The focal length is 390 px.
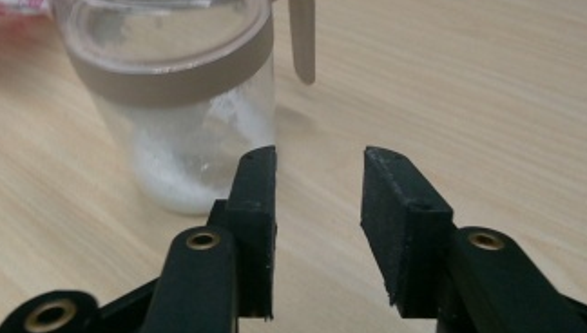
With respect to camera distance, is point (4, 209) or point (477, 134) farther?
point (477, 134)

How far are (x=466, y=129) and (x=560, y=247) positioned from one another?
79 millimetres

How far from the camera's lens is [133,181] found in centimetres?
20.8

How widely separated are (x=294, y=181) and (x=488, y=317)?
156 mm

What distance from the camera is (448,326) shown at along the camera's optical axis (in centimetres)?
7.2

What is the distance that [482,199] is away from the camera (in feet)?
0.670

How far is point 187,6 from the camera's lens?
0.127 metres

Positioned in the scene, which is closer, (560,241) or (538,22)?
(560,241)

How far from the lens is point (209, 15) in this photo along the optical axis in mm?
132

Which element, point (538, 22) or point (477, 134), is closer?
point (477, 134)

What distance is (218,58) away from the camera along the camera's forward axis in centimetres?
14.0

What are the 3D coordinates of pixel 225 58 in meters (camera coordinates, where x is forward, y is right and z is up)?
(0.142, -0.025, 0.039)

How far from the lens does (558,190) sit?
0.683 ft

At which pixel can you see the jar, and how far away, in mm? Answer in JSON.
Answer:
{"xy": [173, 73], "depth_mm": 136}

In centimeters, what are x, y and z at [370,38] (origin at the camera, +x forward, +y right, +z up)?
(29.0, 5.7, 9.5)

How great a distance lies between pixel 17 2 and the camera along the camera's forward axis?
248 millimetres

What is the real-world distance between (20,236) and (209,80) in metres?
0.128

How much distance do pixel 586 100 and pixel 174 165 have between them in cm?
25.5
